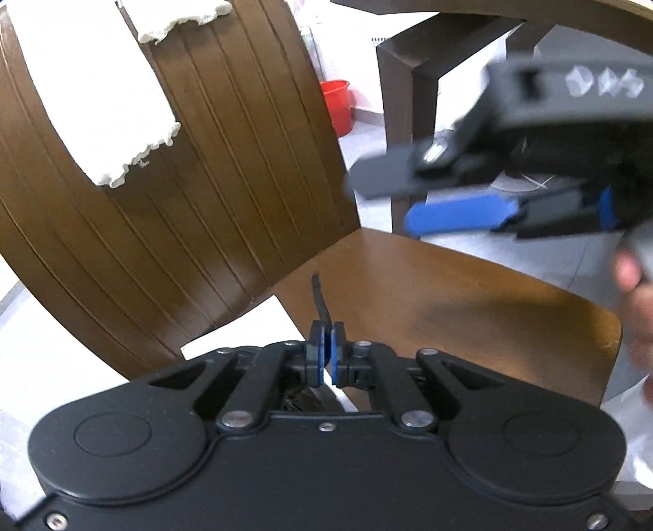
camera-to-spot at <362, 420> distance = 6cm
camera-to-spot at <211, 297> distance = 34cm
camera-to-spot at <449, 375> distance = 8cm
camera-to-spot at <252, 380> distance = 8cm
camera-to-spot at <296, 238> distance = 38cm
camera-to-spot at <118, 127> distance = 21cm
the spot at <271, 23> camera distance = 25cm
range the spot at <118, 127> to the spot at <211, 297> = 21cm
